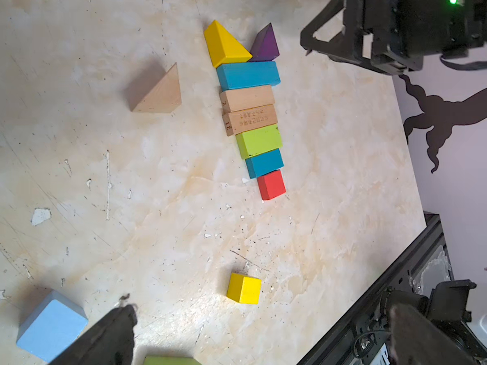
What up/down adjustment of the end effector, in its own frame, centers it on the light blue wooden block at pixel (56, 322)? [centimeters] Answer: It's 8.7 centimeters down in the gripper's frame.
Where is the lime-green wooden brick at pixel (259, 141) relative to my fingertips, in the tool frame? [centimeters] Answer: Go 0.3 centimeters right, 3.9 centimeters down and 25.8 centimeters forward.
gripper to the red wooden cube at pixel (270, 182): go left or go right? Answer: Should be right.
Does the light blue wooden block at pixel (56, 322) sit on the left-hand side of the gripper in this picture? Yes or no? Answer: Yes.
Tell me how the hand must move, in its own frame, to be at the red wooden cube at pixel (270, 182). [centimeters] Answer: Using the gripper's own axes, the move from the fingertips to the red wooden cube at pixel (270, 182) is 1.6 centimeters right, 8.3 centimeters down and 23.9 centimeters forward.
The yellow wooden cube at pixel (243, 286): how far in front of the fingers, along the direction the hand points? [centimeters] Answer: That'd be 14.5 centimeters.
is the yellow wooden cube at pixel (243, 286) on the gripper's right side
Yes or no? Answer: No.
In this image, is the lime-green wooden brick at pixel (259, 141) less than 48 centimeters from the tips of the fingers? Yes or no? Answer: Yes.
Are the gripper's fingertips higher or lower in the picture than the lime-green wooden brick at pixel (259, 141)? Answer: The gripper's fingertips are lower in the picture.
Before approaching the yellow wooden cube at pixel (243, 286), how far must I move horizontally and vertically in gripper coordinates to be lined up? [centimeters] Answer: To line the gripper up with the yellow wooden cube at pixel (243, 286) in its own frame, it should move 1.5 centimeters left and 14.9 centimeters down.
